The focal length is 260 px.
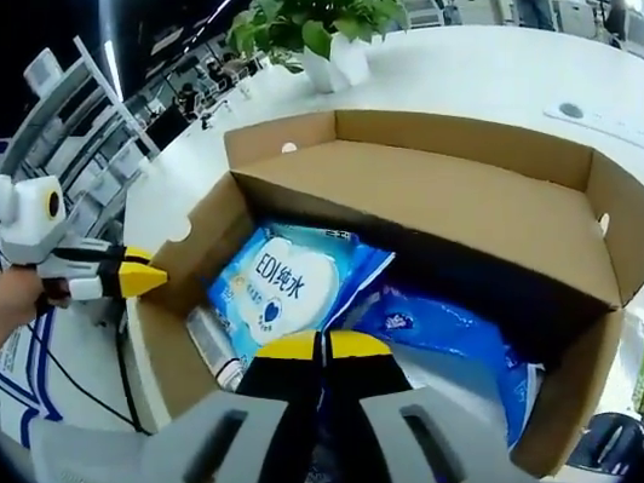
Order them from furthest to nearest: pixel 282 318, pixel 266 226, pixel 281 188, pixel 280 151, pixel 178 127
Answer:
pixel 178 127
pixel 280 151
pixel 266 226
pixel 281 188
pixel 282 318

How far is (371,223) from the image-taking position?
12.4 cm

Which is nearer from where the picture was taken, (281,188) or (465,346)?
(465,346)

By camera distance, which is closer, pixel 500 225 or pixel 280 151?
pixel 500 225

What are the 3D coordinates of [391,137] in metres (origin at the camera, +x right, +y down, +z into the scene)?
(0.076, -0.112, 0.253)

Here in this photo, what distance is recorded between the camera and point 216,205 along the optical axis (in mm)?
226

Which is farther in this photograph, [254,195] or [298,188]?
[254,195]

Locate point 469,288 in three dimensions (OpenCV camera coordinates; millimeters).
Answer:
(68, 23, 103)

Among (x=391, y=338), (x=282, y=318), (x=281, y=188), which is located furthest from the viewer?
(x=281, y=188)

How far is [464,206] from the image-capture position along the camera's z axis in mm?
116

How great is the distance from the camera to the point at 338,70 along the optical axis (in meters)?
0.440

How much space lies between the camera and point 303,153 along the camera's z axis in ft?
0.829

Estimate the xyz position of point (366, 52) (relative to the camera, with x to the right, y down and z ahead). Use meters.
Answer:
(0.139, -0.581, 0.623)

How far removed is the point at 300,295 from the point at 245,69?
605.1 centimetres

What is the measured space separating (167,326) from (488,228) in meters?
0.242

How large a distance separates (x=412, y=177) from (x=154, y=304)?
0.245 meters

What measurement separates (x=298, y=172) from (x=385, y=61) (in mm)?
530

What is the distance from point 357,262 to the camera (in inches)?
5.26

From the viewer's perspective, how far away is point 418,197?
130 millimetres

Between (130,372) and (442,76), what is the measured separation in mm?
2218

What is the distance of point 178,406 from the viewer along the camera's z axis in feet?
0.356

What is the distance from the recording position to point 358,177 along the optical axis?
0.548ft

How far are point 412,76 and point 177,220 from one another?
21.23 inches
